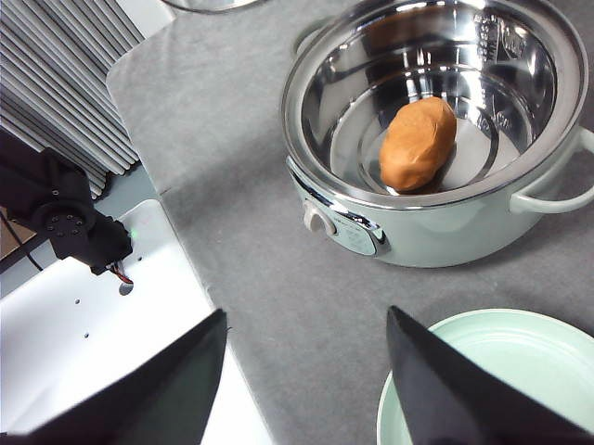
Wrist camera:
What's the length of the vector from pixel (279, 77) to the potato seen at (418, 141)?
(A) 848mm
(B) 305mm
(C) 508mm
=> B
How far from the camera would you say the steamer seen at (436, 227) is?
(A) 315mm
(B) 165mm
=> A
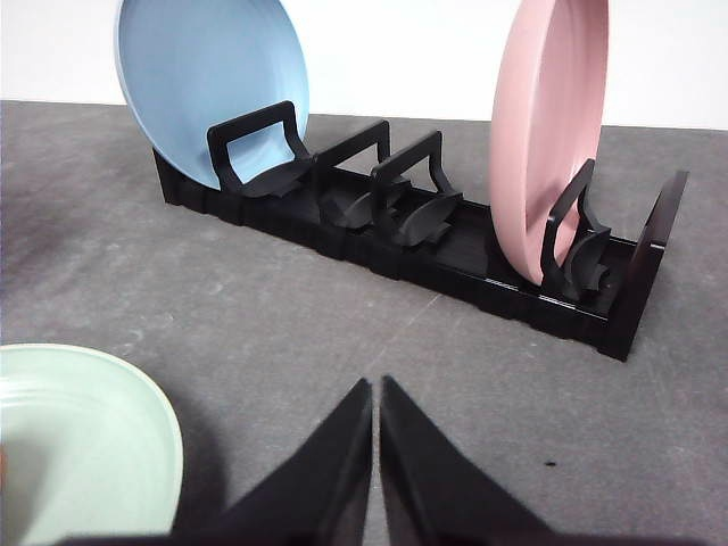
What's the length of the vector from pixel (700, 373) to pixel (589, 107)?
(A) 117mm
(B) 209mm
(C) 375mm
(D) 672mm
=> B
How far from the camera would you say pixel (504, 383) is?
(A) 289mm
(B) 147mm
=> A
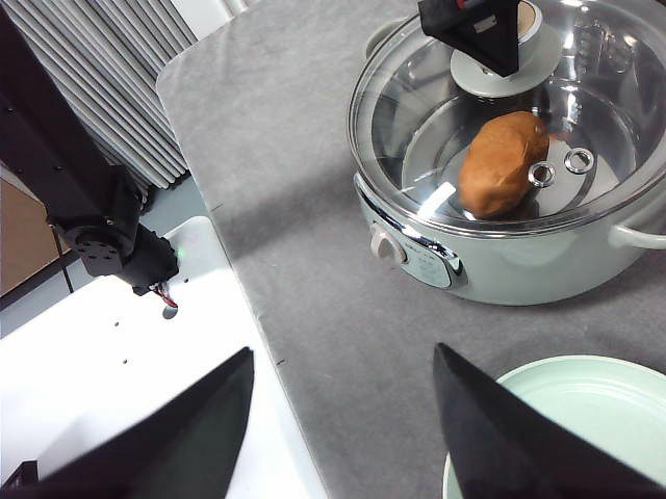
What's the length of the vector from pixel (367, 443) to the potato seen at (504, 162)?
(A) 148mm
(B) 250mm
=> B
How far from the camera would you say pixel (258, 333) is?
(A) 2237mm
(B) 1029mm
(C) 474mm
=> C
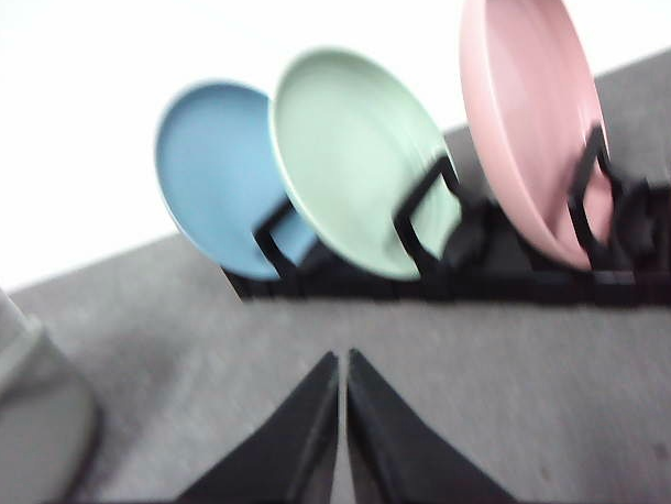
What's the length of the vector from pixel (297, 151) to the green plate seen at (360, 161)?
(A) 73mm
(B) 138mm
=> A
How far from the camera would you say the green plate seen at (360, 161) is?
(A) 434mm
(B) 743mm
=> A
